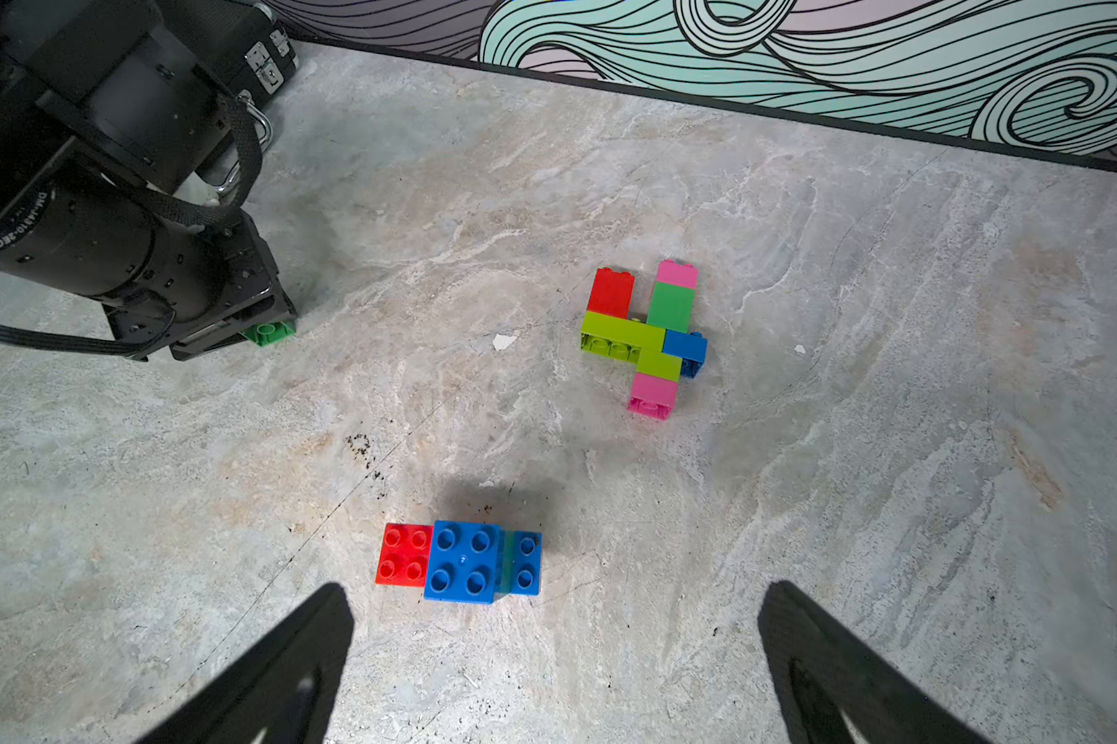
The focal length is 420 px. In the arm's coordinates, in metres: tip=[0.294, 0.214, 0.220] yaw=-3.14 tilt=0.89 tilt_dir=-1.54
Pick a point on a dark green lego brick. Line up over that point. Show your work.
Dark green lego brick: at (669, 314)
Where the gripper would land: (559, 584)
Error right in the image ~ 0.090 m
Error up in the image ~ 0.187 m
Image right, in the arm's axes = (cos(yaw), sin(yaw)) = (cos(-3.14), sin(-3.14)) = (-1.000, -0.002)
Image up, in the arm's axes = (-sin(yaw), cos(yaw)) = (0.002, -1.000)
Move = error right * image right + error up * image up = 0.090 * (-1.000, -0.002) + 0.187 * (0.002, -1.000) = (-0.090, -0.187) m
Goal = tip + move = (0.294, 0.214) + (-0.090, -0.187) = (0.204, 0.027) m
Length of the move = sqrt((-0.090)**2 + (-0.187)**2) = 0.208 m
Lined up before the move (within 0.02 m)? 0.208 >= 0.02, so no
